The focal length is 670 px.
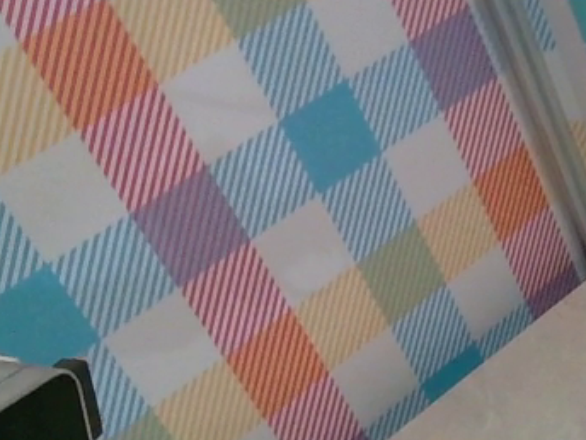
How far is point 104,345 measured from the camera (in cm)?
63.8

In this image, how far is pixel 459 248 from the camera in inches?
30.74

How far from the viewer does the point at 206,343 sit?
0.68m

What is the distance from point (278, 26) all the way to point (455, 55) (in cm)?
21.2

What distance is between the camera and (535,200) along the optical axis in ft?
2.69

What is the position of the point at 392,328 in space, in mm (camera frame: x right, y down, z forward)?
(114, 124, 756)

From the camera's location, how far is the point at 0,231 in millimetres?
599

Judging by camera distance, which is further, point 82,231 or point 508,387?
point 508,387

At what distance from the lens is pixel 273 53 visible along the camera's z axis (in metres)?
0.68

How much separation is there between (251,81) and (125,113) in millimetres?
127

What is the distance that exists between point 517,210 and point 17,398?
0.75 m

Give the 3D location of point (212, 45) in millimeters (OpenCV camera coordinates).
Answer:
(-77, -166, 654)

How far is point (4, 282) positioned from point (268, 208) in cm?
25.7

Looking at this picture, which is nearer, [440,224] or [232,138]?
[232,138]

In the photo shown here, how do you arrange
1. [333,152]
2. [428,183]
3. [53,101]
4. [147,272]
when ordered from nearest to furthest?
1. [53,101]
2. [147,272]
3. [333,152]
4. [428,183]

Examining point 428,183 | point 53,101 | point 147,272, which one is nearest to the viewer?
point 53,101

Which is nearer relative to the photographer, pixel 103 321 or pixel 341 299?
pixel 103 321

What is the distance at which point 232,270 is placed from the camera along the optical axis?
2.229 feet

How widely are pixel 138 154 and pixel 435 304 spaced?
37.5 cm

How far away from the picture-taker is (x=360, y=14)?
0.71 metres

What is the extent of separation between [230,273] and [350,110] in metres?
0.21

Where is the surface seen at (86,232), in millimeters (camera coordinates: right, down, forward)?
(-191, 12, 625)

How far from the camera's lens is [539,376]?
0.66m
